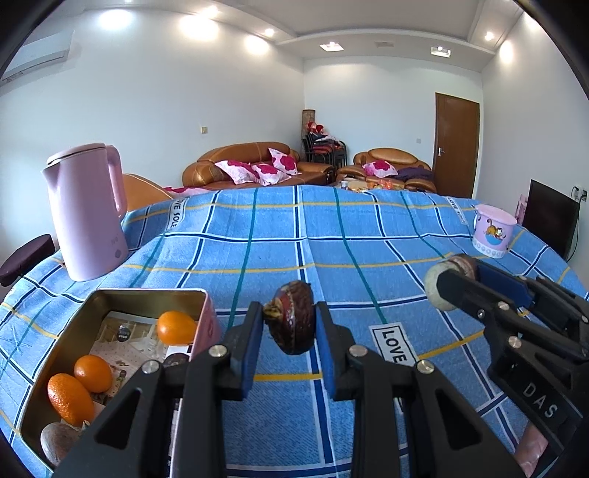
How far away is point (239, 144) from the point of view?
2.615 m

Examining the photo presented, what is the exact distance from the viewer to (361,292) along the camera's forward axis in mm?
249

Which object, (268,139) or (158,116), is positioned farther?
(268,139)

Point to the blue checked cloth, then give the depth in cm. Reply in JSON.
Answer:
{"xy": [367, 235], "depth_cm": 37.2}

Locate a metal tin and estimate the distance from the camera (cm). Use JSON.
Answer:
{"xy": [200, 294], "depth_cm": 18.6}

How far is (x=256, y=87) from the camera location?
272.9 centimetres

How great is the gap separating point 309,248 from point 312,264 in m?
0.039

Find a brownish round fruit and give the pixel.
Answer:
[57,442]

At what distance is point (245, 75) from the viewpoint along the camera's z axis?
8.120 feet

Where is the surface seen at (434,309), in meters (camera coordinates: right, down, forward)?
(0.168, 0.066, 0.212)

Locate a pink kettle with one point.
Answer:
(86, 211)

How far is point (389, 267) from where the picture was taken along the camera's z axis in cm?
29.2

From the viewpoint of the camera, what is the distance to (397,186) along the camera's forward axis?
210.8 cm

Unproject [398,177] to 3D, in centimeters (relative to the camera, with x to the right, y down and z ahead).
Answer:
(163.2, -109.0, 291.2)

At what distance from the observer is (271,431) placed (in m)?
0.117

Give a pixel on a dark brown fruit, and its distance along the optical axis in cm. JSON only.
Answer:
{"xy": [293, 318], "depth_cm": 10.8}

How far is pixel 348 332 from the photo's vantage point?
0.092 m

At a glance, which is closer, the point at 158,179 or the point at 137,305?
the point at 137,305

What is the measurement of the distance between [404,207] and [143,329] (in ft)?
1.576

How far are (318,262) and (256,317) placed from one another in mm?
208

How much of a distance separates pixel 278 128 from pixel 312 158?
806mm

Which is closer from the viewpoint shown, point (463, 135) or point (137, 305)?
point (137, 305)
